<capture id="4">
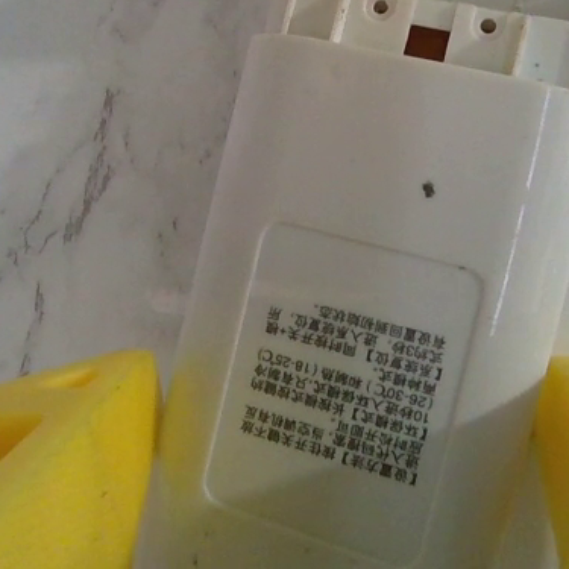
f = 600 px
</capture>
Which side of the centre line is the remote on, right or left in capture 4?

Right

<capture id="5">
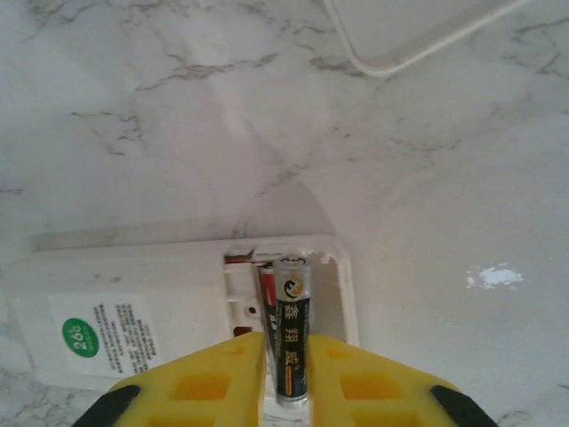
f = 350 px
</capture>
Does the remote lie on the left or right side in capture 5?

Left

